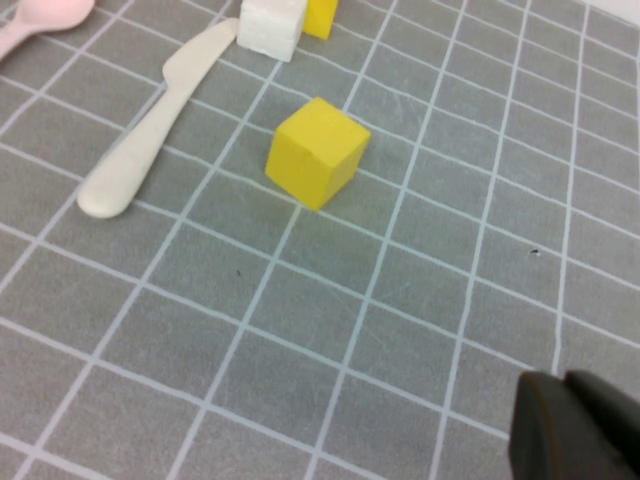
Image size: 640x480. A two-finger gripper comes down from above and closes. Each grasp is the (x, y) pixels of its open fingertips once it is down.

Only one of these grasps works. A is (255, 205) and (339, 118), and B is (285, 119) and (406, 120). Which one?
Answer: A

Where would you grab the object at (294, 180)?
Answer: [[268, 136], [357, 198]]

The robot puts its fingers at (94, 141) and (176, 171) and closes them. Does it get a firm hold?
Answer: Yes

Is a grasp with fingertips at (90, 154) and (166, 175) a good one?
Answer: Yes

